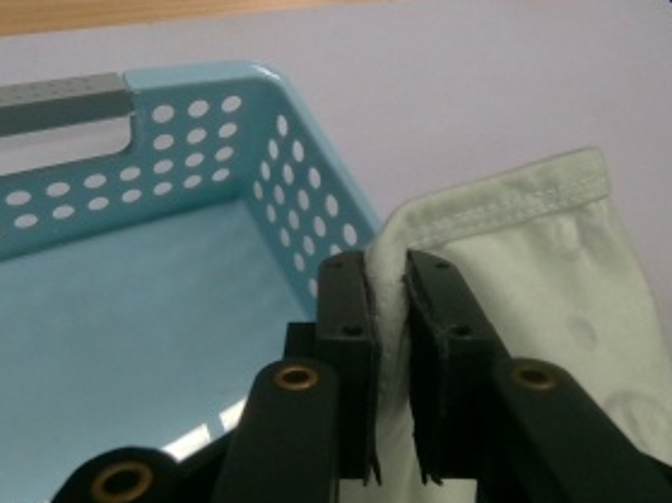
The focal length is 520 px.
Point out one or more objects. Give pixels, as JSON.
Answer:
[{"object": "cloth", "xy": [555, 290]}]

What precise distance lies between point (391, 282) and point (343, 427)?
31 millimetres

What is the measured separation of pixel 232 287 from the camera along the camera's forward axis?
25.5 centimetres

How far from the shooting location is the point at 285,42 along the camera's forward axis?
14.37 inches

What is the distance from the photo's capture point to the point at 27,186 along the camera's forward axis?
0.203m

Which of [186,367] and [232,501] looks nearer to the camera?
[232,501]

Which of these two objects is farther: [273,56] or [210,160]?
[273,56]

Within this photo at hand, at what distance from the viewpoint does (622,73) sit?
0.498 meters

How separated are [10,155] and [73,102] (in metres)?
0.096

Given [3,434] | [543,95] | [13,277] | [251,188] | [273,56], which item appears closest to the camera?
[3,434]

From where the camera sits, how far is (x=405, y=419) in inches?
3.52

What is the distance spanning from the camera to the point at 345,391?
79mm

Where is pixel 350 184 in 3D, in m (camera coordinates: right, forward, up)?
(0.006, 0.207, 0.026)

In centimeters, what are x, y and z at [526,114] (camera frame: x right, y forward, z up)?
(14.9, 41.4, 10.8)

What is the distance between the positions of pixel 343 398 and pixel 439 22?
0.427 meters

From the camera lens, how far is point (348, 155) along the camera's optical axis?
0.330 m

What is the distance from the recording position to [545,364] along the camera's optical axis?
0.075 m

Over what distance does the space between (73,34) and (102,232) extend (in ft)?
0.452
